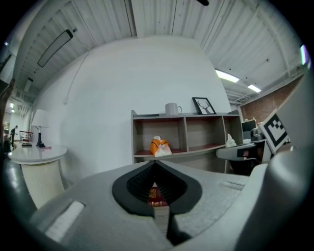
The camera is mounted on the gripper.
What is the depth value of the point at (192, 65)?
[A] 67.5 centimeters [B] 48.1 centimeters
[A]
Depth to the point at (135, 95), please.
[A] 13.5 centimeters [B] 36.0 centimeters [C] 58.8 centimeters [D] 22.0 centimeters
[C]
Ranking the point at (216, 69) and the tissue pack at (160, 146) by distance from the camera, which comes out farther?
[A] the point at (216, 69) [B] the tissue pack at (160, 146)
[A]
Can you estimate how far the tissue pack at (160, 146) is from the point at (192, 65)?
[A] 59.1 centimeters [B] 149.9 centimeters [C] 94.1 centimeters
[C]
